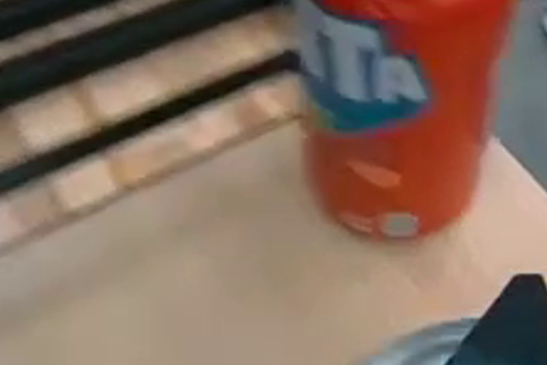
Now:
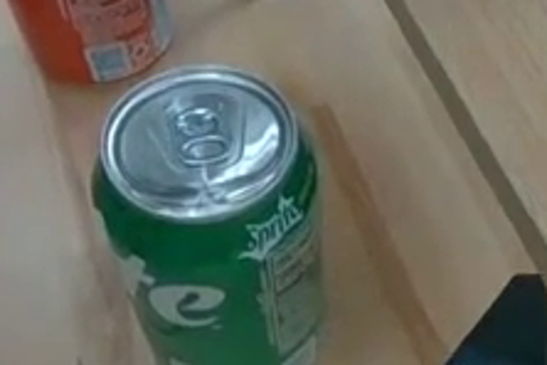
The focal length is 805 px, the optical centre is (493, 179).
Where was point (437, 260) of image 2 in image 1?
out of view
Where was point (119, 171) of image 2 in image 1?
out of view
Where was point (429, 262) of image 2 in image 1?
out of view
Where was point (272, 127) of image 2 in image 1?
out of view
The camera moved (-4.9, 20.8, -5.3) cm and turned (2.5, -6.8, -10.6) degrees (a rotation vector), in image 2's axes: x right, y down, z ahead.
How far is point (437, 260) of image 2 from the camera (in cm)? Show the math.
In image 1: out of view, so can't triangulate
Estimated depth: about 35.1 cm
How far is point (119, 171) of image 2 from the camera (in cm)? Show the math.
In image 1: out of view, so can't triangulate
Estimated depth: about 21.2 cm
